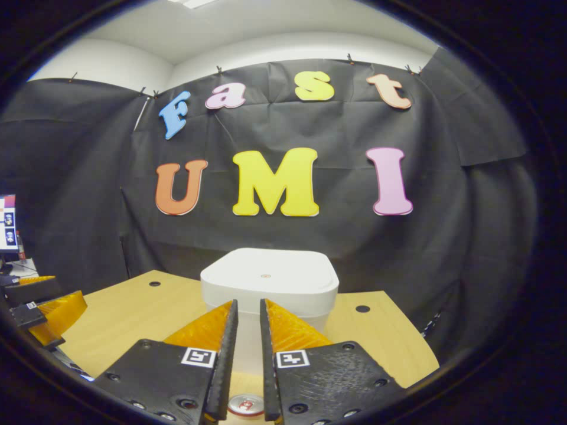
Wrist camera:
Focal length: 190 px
Measured from the camera, the spot at (191, 295) is 614 mm away.
In this photo, of the bin near (270, 289) and the spot at (259, 137), the more distant one is the spot at (259, 137).
Measured from the camera, the spot at (124, 284) is 572 mm away.
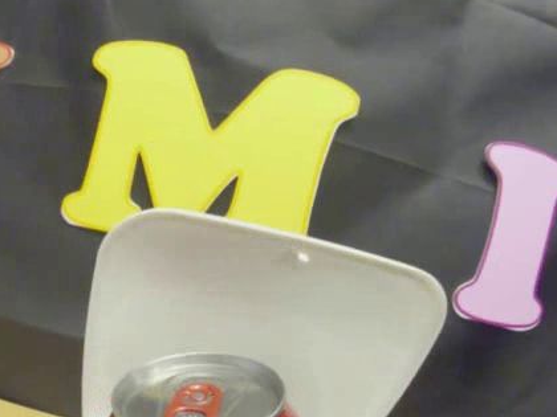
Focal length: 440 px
Measured from the camera, the spot at (218, 0) is 513 mm away.
In this photo, of the spot at (533, 213) and the raised lid near (260, 314), the more distant one is the spot at (533, 213).
Measured from the camera, the spot at (27, 269) is 508 mm away.
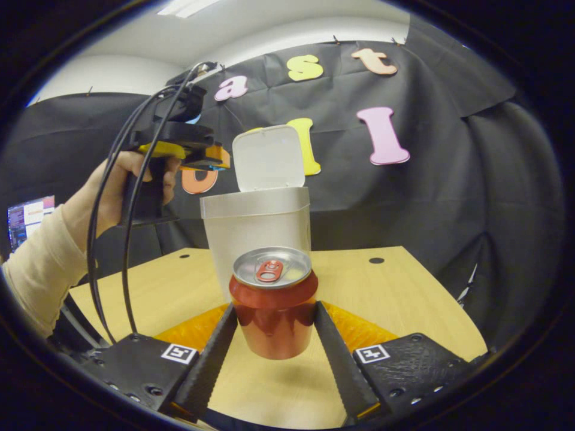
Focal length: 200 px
Measured from the camera, the spot at (227, 319) is 109 mm away.
In this photo, of the spot at (361, 161) and the raised lid near (268, 157), the more distant one is the spot at (361, 161).
Measured from the camera, the bin near (256, 230) is 316 mm away.
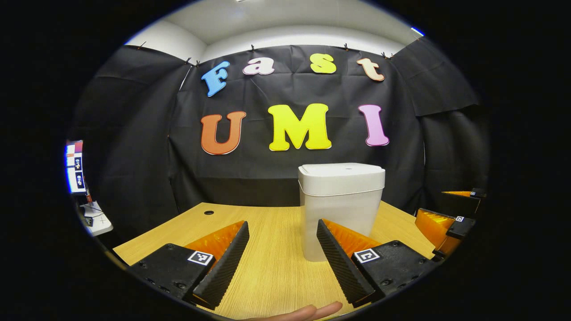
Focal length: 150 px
Measured from the camera, the white garbage bin near (340, 207) is 251 mm away.
In this photo, of the spot at (181, 129) and the wooden desk near (272, 263), the more distant one is the spot at (181, 129).
Measured from the camera, the spot at (288, 231) is 462 mm away.
